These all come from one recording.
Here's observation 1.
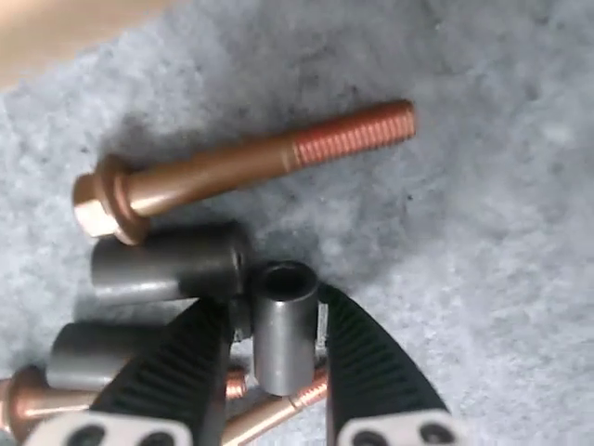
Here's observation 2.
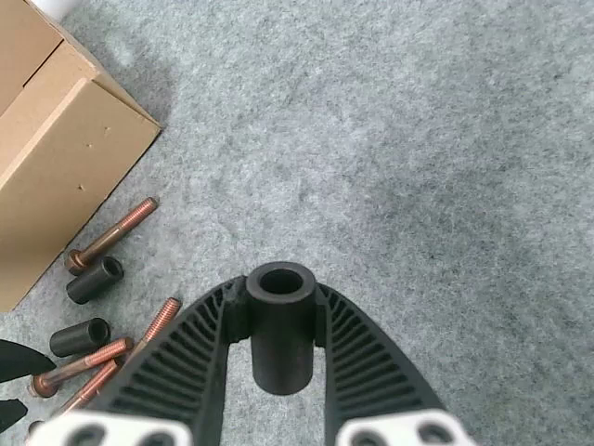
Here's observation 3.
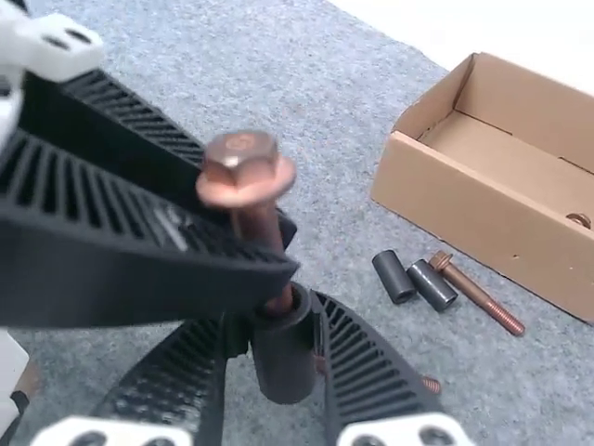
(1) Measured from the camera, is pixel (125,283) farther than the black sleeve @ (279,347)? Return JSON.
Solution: {"answer": false}
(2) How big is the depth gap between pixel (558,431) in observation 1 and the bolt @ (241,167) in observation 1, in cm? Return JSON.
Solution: {"answer_cm": 7.2}
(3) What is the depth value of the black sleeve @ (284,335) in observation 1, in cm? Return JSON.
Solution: {"answer_cm": 10.3}
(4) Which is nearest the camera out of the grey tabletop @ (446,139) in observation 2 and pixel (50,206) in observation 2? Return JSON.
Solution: {"answer": "grey tabletop @ (446,139) in observation 2"}
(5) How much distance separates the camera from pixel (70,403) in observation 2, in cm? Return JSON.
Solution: {"answer_cm": 26.2}
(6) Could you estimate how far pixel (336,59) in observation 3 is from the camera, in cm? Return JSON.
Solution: {"answer_cm": 49.1}
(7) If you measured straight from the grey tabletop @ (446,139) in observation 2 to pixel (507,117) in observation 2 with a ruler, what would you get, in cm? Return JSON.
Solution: {"answer_cm": 3.1}
